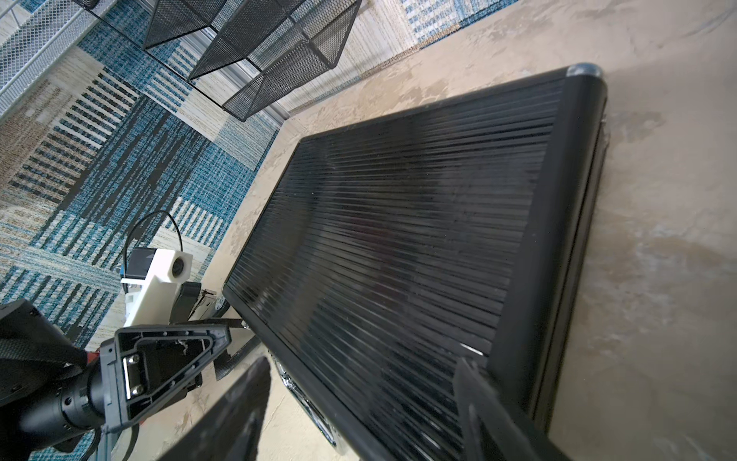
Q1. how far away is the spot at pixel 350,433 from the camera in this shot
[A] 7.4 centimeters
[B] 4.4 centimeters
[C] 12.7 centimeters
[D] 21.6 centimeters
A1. C

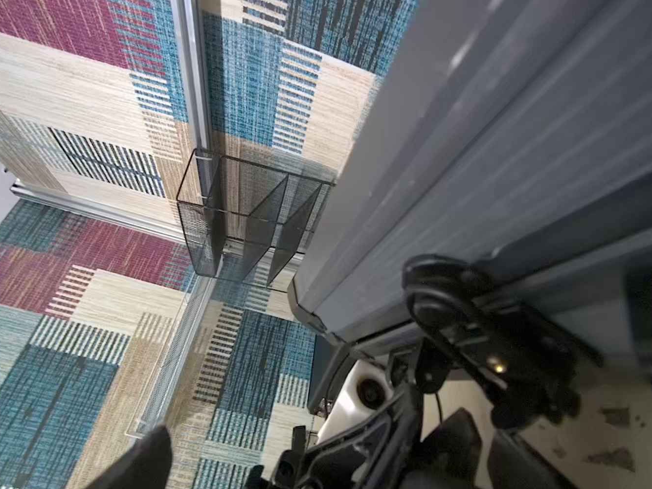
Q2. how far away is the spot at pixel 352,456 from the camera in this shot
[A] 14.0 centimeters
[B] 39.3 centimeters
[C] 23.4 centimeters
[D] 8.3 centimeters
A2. A

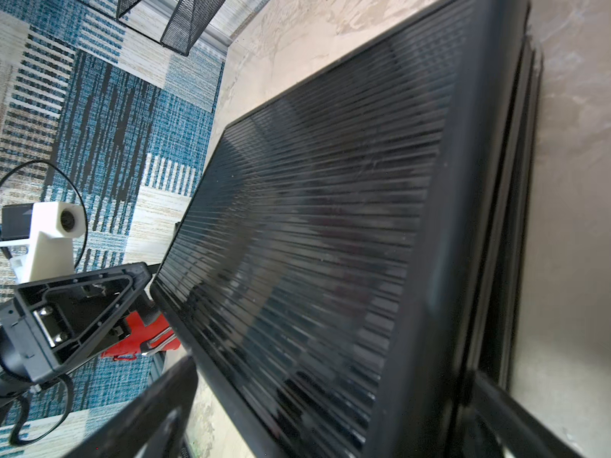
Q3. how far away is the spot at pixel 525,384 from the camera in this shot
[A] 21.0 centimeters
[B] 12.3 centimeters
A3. B

